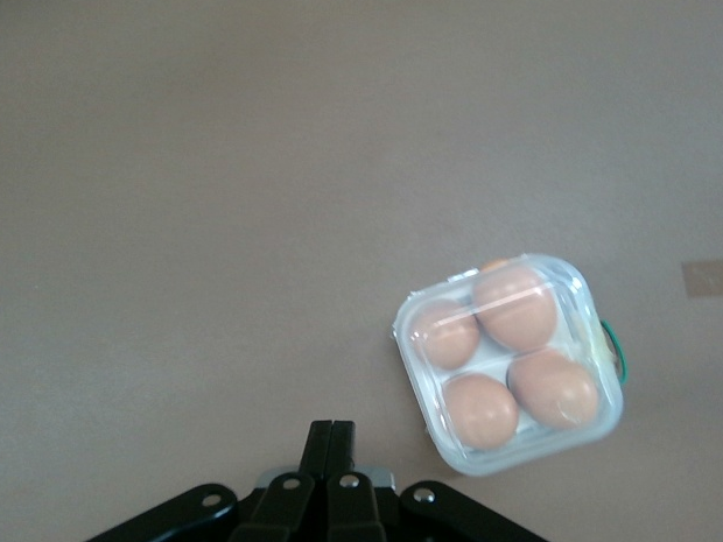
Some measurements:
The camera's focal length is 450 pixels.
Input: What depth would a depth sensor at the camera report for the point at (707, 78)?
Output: 30.6 cm
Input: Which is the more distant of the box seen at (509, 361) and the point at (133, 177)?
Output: the point at (133, 177)
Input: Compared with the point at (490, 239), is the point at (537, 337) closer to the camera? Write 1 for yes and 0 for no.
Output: 1
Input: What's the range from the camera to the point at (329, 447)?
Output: 14.0 cm
